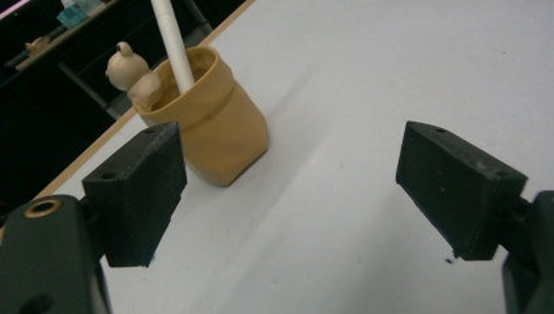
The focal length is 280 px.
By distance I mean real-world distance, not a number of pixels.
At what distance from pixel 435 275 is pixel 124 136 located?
1.174 feet

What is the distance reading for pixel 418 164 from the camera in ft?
0.304

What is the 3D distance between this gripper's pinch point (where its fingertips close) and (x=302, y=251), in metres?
0.072

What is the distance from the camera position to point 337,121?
206 millimetres

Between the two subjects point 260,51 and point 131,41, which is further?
point 131,41

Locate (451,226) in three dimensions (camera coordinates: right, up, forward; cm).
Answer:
(4.9, -2.0, 8.0)

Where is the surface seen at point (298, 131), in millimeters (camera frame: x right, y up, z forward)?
(16, 20, 217)

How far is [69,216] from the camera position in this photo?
61 millimetres

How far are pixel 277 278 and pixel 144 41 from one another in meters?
1.747

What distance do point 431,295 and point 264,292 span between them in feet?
0.256

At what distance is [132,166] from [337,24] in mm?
287

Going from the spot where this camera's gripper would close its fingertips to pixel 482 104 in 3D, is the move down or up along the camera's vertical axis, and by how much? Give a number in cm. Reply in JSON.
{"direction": "up", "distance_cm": 2.6}

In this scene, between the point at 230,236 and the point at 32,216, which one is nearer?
the point at 32,216

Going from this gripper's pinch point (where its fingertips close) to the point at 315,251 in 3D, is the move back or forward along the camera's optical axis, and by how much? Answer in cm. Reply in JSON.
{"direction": "forward", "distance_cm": 4.1}

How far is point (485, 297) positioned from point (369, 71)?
0.559ft

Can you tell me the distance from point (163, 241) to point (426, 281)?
0.168 metres

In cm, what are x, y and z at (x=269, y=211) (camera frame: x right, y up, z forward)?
(-0.5, -3.4, 18.0)

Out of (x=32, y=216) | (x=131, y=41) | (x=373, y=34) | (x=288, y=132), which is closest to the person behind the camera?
(x=32, y=216)

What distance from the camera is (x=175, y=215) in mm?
217

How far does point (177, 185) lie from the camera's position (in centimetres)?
9.7

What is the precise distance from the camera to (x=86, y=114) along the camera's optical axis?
4.693 feet

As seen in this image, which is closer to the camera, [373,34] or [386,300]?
[386,300]

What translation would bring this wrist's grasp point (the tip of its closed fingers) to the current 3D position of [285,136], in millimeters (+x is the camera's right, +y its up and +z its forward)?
(2, 11, 112)

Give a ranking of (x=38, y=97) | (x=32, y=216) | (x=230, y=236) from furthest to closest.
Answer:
(x=38, y=97)
(x=230, y=236)
(x=32, y=216)

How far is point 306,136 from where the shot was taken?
0.209m

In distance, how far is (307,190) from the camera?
0.581 ft

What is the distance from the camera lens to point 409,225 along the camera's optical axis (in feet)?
0.449
